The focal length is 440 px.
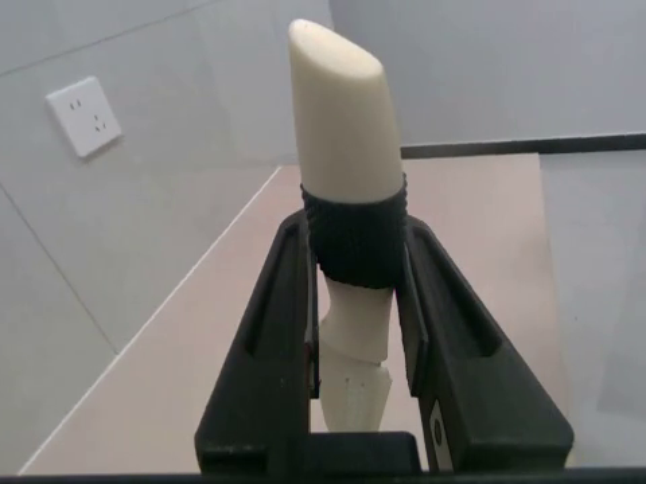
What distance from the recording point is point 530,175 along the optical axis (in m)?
0.828

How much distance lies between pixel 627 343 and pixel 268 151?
133.3 centimetres

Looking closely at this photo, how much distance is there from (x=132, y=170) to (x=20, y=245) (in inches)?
7.92

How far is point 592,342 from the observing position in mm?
1464

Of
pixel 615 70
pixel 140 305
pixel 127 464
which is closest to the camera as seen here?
pixel 127 464

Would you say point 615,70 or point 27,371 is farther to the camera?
point 615,70

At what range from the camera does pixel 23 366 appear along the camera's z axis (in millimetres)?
525

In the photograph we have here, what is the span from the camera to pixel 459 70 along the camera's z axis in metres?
2.033

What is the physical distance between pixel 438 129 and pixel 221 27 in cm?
165.7

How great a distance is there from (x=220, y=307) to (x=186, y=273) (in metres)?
0.132

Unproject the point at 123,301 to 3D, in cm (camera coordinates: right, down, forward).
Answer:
(-30.5, 9.1, 66.0)

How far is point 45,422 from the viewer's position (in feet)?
1.806

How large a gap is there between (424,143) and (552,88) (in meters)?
0.654

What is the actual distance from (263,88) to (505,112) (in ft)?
5.292

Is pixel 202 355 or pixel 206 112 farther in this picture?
pixel 206 112

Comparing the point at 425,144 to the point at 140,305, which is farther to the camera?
the point at 425,144

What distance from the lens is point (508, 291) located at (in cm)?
59.5

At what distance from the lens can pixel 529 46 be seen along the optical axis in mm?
1994

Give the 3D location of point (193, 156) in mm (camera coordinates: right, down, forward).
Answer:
(-240, -157, 804)

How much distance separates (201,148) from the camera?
2.707ft

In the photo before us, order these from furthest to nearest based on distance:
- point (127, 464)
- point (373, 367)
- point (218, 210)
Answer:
1. point (218, 210)
2. point (127, 464)
3. point (373, 367)

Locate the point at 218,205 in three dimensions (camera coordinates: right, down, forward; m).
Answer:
(-0.211, -0.074, 0.880)

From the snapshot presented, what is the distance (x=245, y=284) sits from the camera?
0.741 metres
